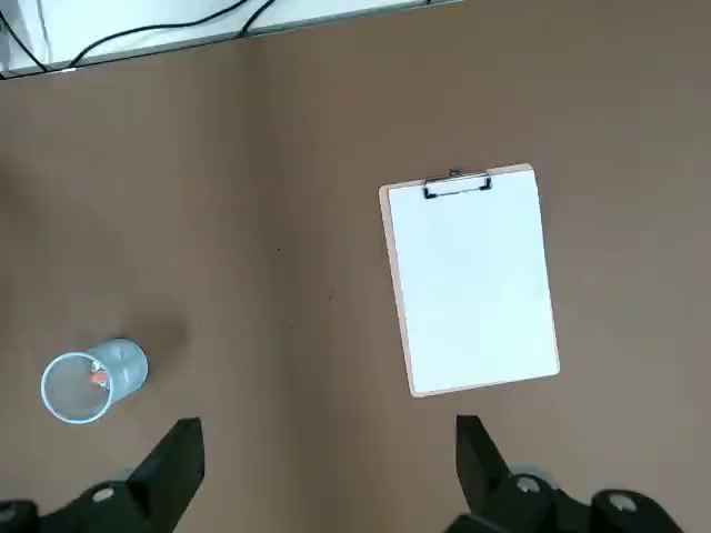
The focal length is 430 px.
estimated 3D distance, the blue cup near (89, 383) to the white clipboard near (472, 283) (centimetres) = 54.9
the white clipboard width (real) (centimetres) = 22.6
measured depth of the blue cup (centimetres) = 58.0
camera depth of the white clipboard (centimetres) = 62.1
